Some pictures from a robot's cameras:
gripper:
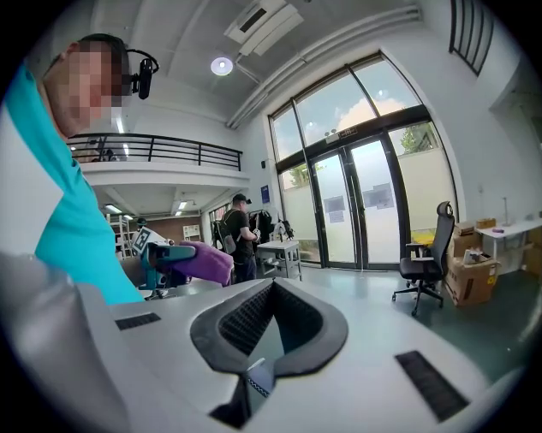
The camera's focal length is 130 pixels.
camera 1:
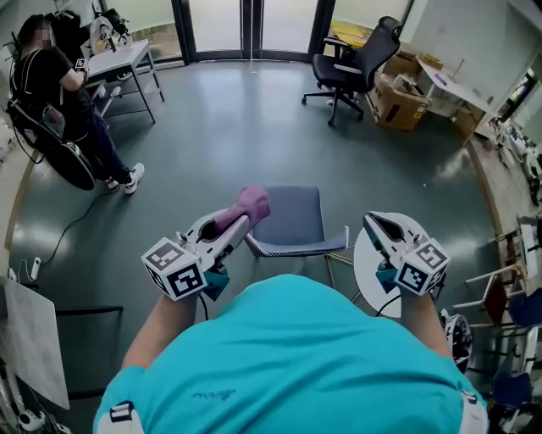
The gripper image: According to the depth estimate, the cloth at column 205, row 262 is 0.27 m from the camera.
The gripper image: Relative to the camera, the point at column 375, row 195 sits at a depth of 1.92 m.
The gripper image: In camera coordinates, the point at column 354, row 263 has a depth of 2.23 m.
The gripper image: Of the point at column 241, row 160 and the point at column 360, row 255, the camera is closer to the point at column 360, row 255.
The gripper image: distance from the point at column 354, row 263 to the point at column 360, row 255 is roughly 0.21 m
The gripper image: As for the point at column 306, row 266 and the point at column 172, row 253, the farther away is the point at column 306, row 266.
